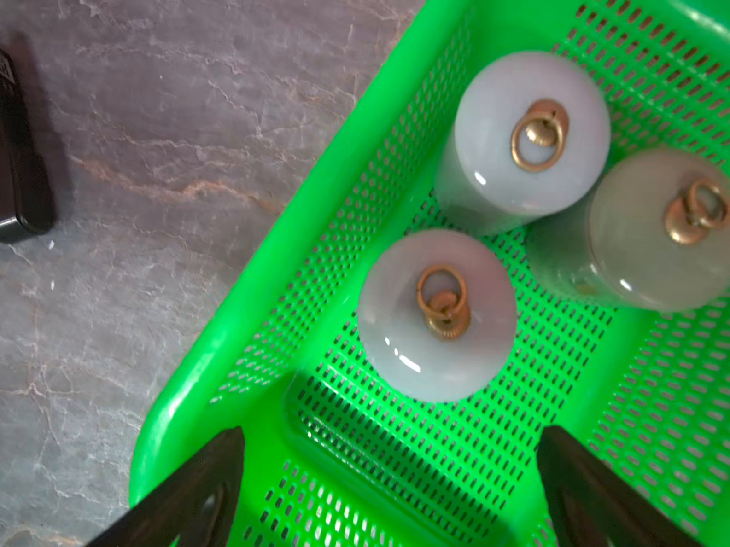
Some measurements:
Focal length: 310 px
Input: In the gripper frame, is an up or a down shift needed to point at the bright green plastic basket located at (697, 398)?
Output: down
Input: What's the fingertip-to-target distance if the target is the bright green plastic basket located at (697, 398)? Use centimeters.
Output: 20.2
